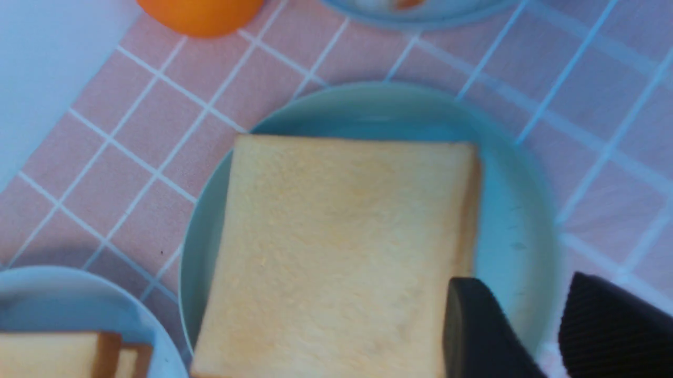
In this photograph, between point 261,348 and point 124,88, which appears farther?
point 124,88

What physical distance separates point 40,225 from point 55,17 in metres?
0.128

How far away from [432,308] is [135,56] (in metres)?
0.261

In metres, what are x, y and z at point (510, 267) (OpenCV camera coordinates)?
(0.091, 0.039, 0.254)

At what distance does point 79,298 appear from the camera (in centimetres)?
27.1

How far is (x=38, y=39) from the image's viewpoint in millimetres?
272

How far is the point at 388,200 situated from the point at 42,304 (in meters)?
0.210

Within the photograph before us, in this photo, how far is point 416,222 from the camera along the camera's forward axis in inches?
8.66

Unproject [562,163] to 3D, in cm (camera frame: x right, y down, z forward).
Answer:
(12.5, -1.8, 26.9)

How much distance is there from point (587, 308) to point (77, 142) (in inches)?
12.47

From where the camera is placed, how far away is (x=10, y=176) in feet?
1.024

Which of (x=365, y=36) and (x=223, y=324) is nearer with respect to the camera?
(x=223, y=324)

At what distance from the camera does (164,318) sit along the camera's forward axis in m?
0.271

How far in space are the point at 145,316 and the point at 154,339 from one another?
1.3cm

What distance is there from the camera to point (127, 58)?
12.92 inches

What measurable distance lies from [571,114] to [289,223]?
0.576 feet

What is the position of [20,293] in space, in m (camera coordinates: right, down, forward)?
(-0.188, 0.058, 0.279)

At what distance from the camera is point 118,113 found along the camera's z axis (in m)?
0.319

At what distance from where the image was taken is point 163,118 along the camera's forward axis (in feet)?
1.027

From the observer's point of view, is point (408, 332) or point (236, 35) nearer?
point (408, 332)

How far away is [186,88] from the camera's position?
0.317 m
